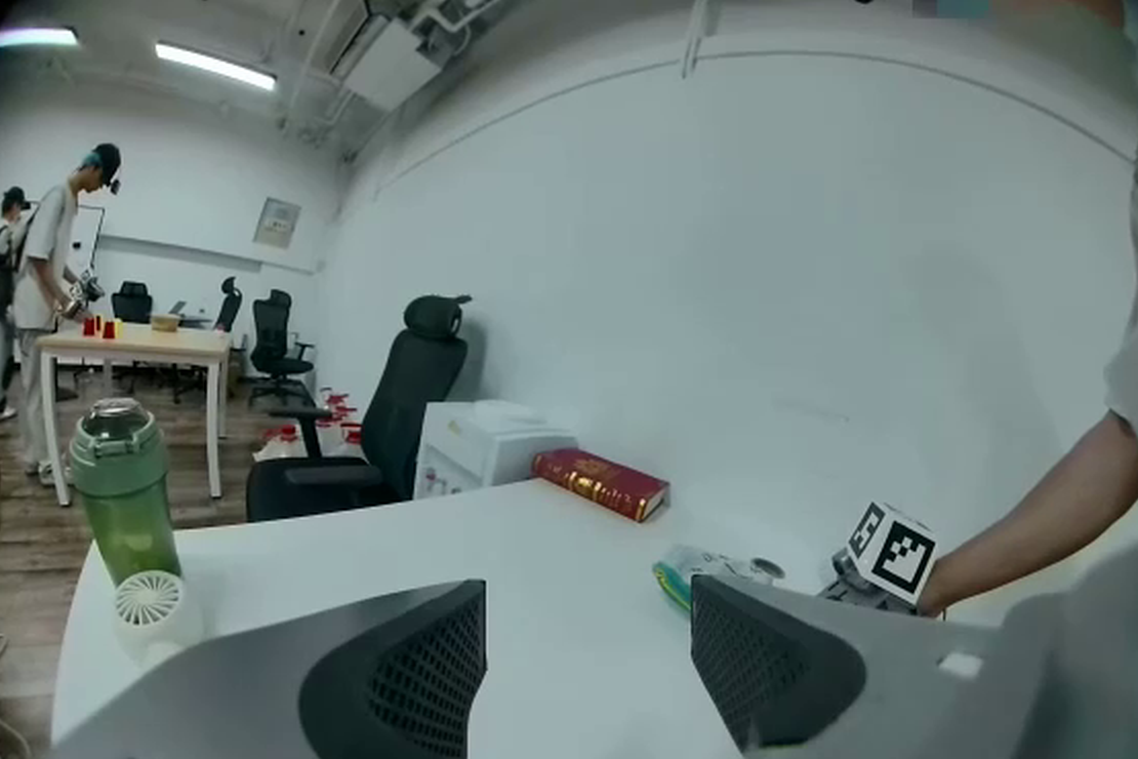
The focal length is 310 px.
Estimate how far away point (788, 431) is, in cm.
59.2
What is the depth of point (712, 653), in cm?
7.7
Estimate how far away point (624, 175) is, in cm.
79.0
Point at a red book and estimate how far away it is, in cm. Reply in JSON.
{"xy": [628, 491], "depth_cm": 61.1}
